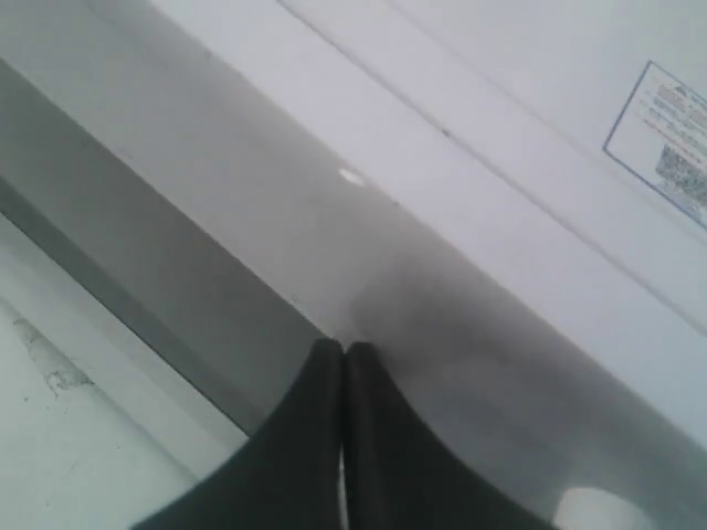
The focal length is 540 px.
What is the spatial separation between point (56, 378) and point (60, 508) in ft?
0.22

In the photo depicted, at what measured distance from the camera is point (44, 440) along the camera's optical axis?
28.1 cm

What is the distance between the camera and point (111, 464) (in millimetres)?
284

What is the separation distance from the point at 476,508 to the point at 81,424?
0.925ft

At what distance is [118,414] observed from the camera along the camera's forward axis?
0.29 metres

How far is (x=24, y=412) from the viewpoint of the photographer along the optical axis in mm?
285

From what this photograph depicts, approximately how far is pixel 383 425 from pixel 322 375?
1.9 cm

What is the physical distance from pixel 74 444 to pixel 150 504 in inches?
1.98

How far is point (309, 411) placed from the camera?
0.286ft

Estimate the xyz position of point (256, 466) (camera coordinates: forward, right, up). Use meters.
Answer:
(0.071, -0.012, -0.030)

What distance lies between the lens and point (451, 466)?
74mm

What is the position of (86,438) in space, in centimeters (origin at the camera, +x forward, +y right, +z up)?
(28.6, -13.8, -10.4)

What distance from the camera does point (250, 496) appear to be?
64 millimetres

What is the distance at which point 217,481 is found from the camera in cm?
6.8

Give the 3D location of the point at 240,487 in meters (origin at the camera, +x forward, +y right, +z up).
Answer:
(0.066, -0.013, -0.030)

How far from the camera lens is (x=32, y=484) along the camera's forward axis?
0.882ft
